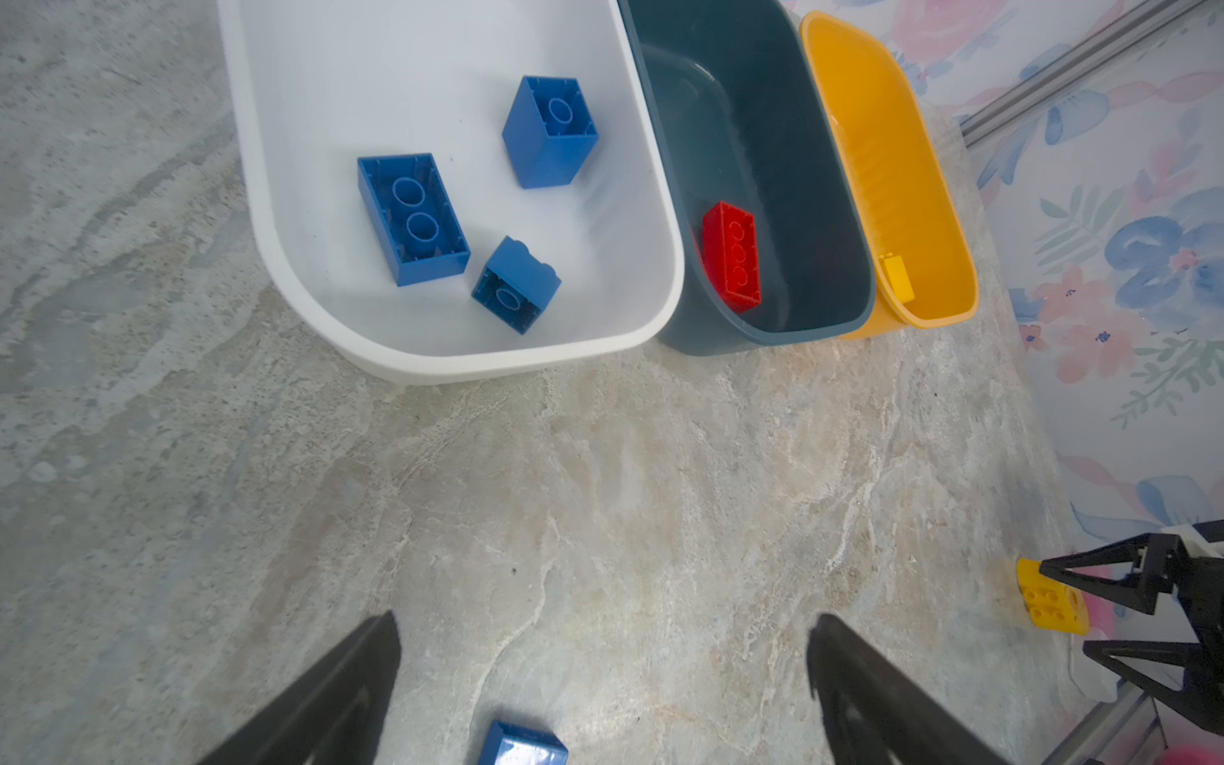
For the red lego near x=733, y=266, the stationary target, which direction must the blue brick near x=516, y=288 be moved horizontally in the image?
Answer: right
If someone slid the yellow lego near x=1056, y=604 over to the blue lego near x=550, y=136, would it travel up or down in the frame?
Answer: up
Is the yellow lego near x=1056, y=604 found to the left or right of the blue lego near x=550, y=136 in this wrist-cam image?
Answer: right
